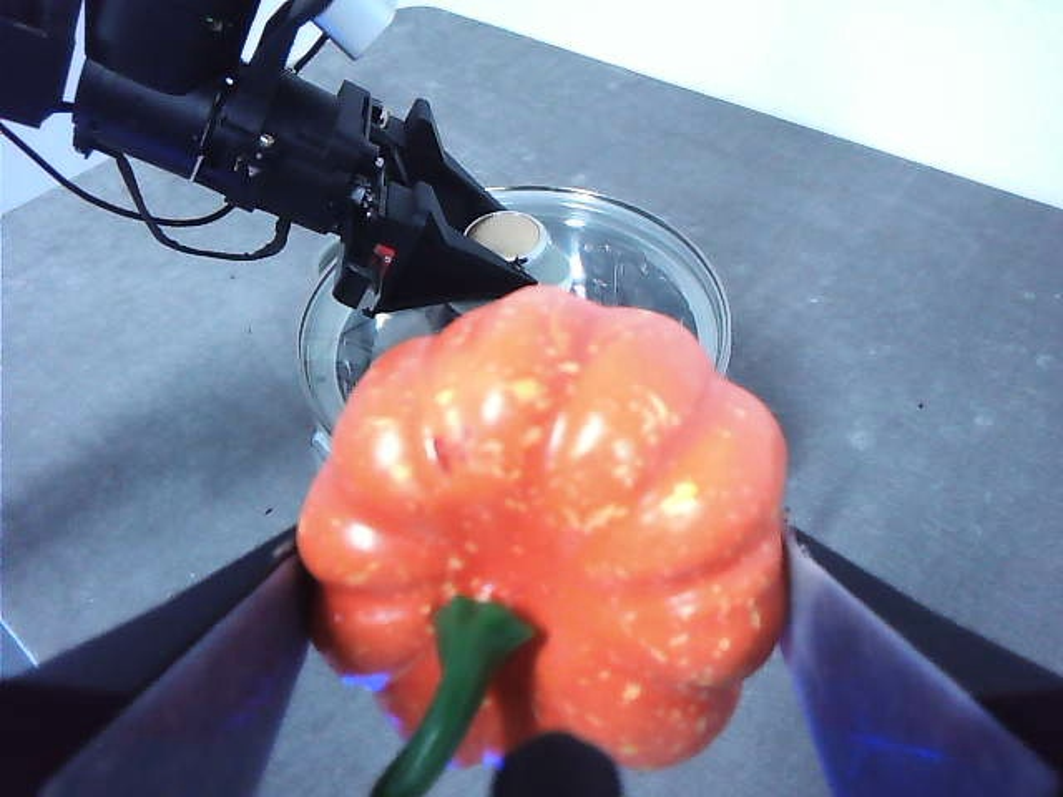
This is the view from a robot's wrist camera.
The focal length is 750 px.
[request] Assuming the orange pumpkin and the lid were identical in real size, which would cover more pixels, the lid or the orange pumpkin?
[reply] the orange pumpkin
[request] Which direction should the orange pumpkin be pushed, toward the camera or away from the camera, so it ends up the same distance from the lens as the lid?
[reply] away from the camera
